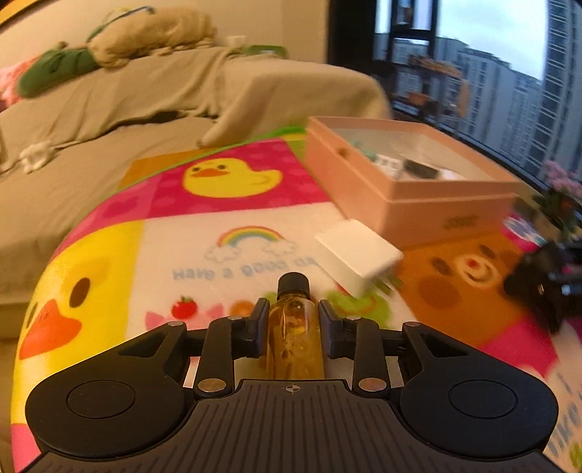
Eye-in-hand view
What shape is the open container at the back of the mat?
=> Rectangular box
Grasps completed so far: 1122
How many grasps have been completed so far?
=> 1122 grasps
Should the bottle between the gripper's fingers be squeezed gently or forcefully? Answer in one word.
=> Gently
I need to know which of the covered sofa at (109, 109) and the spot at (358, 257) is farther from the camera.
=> the covered sofa
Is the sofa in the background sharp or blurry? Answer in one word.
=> Blurry
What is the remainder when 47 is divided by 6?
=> The remainder is 5.
